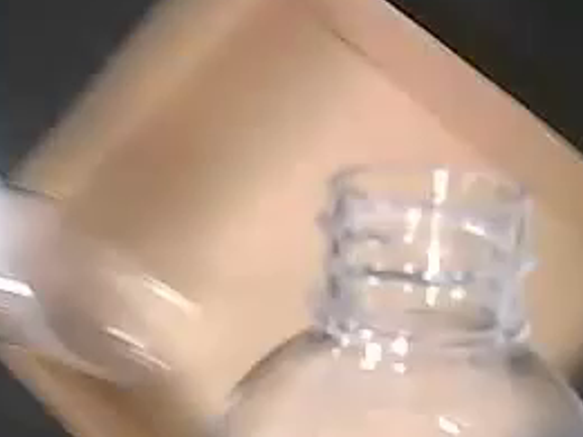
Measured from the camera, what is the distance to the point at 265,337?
1.198 ft

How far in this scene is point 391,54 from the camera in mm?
385

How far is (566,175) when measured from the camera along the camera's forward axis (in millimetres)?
328

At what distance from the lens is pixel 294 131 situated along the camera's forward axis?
392 millimetres

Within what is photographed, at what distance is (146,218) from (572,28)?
173 mm

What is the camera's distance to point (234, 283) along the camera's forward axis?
37.7 cm

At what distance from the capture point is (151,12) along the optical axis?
1.414 ft

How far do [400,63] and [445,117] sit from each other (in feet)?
0.088

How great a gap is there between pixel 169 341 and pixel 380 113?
11.5 cm

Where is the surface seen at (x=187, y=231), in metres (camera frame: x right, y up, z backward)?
(-0.039, -0.005, -0.387)

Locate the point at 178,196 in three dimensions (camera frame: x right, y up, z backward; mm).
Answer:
(-43, 8, -393)

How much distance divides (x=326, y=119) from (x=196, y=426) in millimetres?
124

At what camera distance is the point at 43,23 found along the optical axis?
0.444m

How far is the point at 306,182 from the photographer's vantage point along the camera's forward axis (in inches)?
15.06

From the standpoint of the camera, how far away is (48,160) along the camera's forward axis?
0.420 m

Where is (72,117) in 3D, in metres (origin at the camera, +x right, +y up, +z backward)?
(-0.087, 0.039, -0.424)

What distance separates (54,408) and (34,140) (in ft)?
0.368
